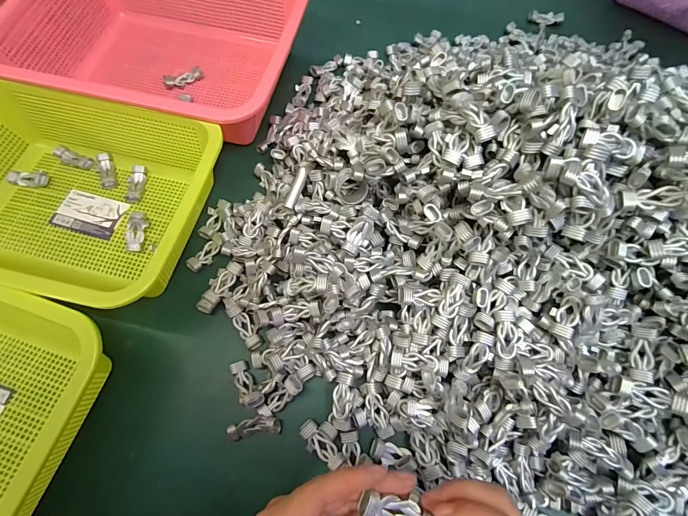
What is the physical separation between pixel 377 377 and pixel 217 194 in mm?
248

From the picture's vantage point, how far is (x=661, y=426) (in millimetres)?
269

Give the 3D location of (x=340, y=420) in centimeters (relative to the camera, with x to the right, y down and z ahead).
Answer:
(-0.3, 13.2, 28.7)

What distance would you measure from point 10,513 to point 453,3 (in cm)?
65.9

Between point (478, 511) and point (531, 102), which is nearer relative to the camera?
point (478, 511)

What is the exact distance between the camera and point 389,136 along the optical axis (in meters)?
0.28

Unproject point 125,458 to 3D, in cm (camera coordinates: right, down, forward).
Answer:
(-17.7, 16.3, 28.6)

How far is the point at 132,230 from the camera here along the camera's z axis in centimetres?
34.9

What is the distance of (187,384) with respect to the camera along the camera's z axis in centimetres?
31.8

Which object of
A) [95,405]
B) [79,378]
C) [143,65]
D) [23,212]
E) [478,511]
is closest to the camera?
[478,511]

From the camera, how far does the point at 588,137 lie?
23.9 centimetres

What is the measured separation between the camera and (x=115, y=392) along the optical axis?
0.31 metres

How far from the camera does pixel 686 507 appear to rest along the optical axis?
10.22 inches

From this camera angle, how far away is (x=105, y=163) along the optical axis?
0.38m

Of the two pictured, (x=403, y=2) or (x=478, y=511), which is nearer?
(x=478, y=511)

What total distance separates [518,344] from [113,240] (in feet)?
1.26

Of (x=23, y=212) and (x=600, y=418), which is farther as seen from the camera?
(x=23, y=212)

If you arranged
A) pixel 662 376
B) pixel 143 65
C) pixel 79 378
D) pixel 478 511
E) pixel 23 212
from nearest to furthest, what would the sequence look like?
pixel 478 511
pixel 79 378
pixel 662 376
pixel 23 212
pixel 143 65

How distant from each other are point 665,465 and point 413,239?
25.3 centimetres

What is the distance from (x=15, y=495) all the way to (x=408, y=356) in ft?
0.88

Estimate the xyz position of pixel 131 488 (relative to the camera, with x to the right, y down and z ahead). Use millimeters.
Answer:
(-167, 181, 278)

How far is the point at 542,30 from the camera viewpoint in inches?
17.61

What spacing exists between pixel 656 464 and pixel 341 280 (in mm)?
269
